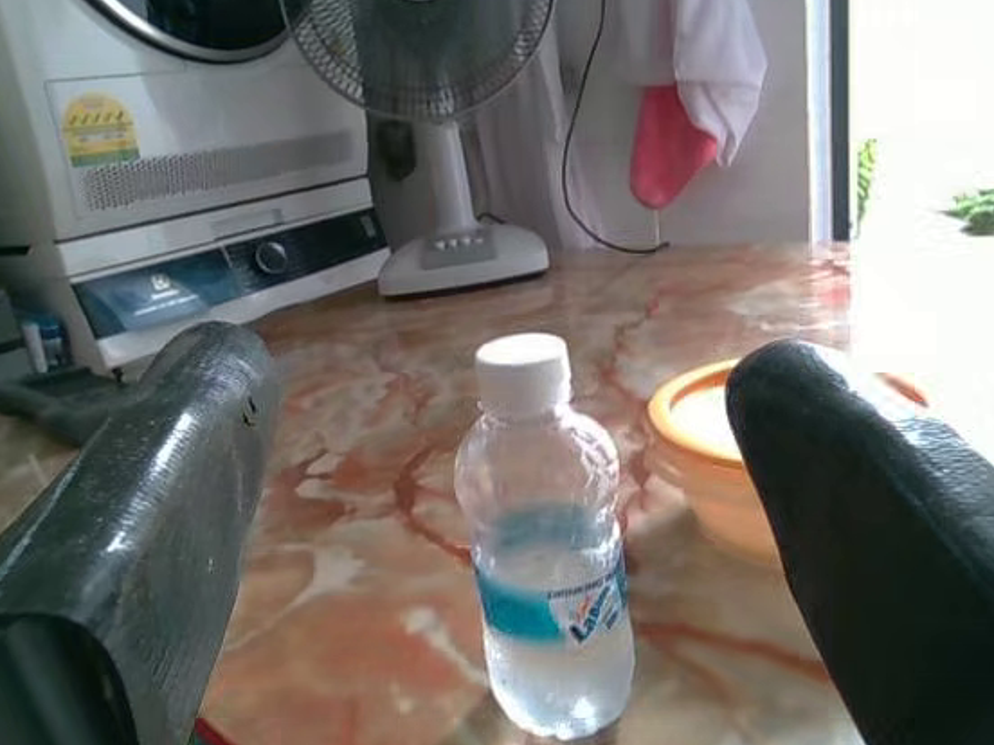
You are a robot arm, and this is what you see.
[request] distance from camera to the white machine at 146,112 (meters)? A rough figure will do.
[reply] The depth is 1.00 meters.
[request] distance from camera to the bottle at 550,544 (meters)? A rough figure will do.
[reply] The depth is 0.23 meters.
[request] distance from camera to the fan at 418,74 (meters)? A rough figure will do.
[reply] The depth is 0.97 meters.
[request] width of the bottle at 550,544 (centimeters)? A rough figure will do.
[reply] 5 centimeters
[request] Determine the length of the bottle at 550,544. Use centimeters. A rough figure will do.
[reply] Estimated 14 centimeters.
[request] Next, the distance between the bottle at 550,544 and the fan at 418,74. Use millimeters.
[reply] Roughly 854 millimeters.
